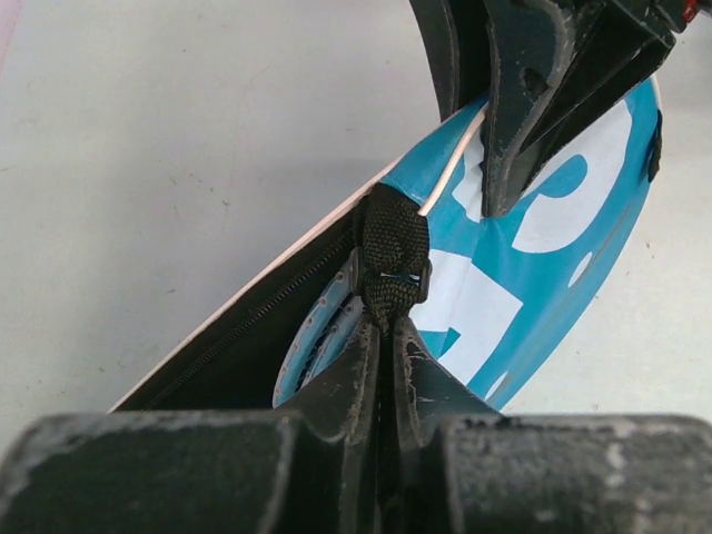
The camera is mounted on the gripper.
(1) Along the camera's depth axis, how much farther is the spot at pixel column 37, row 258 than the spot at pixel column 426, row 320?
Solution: Roughly 31.2cm
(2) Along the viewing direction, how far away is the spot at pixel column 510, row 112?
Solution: Roughly 13.1cm
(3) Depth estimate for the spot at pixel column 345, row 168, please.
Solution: Roughly 40.3cm
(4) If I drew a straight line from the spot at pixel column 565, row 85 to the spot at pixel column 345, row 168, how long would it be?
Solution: Roughly 27.3cm
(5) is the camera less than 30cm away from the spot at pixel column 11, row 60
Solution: No
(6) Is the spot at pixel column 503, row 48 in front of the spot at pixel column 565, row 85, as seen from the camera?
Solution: Yes
